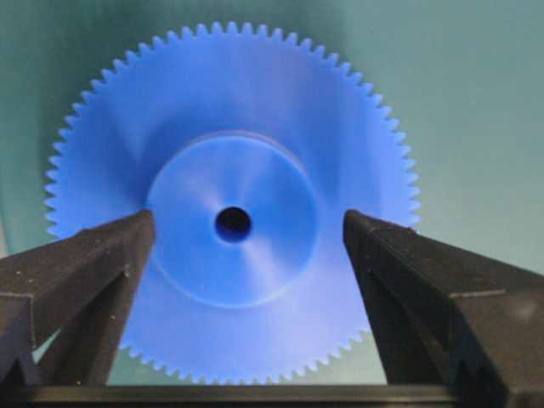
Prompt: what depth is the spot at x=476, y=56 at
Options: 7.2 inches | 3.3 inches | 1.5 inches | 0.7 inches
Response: 7.2 inches

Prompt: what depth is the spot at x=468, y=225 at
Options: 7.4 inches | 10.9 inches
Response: 7.4 inches

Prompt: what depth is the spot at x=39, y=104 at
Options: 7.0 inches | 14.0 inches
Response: 7.0 inches

